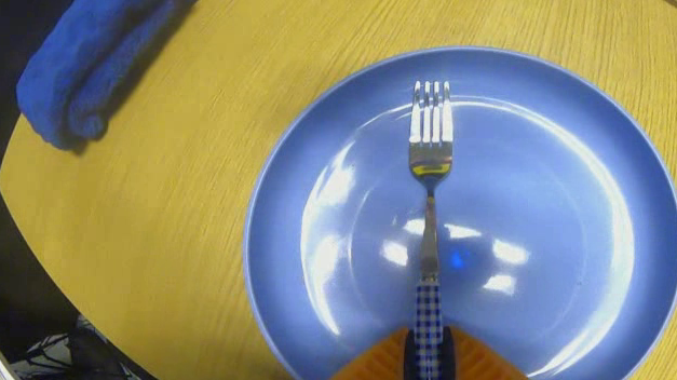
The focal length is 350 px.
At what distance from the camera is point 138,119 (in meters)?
0.233

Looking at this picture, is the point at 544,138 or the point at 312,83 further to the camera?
the point at 312,83

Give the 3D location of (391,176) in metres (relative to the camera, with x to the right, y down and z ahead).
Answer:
(0.025, -0.007, 0.166)

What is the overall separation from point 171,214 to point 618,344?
0.861 ft

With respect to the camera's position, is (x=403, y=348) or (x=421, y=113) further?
(x=421, y=113)

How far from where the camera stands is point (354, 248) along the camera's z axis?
0.163 meters

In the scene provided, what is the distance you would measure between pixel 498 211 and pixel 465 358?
0.083m

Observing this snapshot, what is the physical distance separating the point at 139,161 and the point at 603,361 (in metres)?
0.309

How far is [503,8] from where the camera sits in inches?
7.55

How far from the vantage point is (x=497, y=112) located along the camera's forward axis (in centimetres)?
16.1

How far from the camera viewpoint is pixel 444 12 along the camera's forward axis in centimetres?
19.9

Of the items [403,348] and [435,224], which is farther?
[435,224]

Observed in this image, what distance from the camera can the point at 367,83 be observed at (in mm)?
159

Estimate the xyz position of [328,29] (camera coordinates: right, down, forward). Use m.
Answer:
(-0.013, -0.120, 0.213)

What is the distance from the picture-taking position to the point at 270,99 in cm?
20.7

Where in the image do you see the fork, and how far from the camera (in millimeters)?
(430,198), 159 millimeters

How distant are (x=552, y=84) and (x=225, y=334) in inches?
9.23

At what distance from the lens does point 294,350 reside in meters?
0.139
